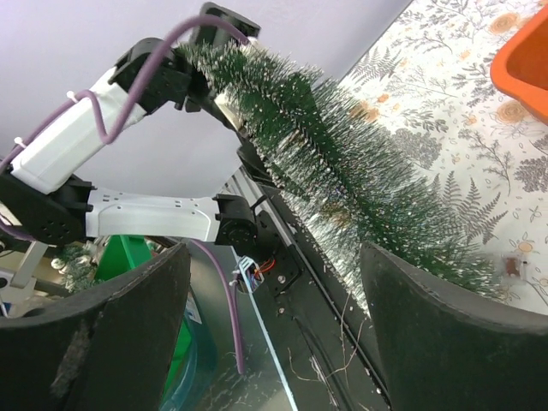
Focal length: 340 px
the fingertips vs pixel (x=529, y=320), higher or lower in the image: Higher.
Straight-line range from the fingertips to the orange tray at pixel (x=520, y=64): 409 mm.
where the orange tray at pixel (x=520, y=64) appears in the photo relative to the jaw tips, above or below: Above.
